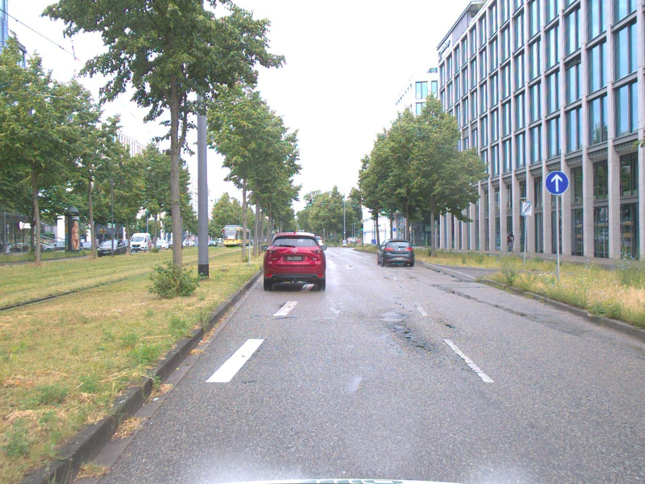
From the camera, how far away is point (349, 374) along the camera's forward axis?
730cm

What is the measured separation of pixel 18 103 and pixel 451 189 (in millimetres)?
26382

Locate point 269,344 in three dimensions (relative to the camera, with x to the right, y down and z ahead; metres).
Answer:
(-0.77, 1.40, 9.33)

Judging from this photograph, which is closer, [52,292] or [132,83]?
[132,83]

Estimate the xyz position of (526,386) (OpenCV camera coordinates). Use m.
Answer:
(2.12, 1.43, 6.78)

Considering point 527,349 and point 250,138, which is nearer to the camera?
point 527,349

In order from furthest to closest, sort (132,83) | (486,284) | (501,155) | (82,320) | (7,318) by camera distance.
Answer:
(501,155) → (486,284) → (132,83) → (7,318) → (82,320)

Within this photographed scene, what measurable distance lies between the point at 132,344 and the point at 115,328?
1586mm

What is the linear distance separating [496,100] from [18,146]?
48.8 m

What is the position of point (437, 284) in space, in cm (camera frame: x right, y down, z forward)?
(390, 137, 2217)

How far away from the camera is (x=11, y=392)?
5.47 metres

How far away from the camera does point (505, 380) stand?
7.12 m

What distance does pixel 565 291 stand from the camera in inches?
588

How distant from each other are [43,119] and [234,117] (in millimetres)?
9548

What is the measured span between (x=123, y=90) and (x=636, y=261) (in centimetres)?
1273

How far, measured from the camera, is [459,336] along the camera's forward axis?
1020cm

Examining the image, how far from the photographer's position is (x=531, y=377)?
23.4ft

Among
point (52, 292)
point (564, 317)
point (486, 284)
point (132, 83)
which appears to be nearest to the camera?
point (564, 317)

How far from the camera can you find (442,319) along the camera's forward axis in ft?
40.6

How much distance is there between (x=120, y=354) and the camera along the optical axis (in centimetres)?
744

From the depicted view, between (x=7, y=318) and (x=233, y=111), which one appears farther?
(x=233, y=111)

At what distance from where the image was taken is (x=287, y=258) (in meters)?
18.2

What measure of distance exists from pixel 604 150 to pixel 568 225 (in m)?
7.70
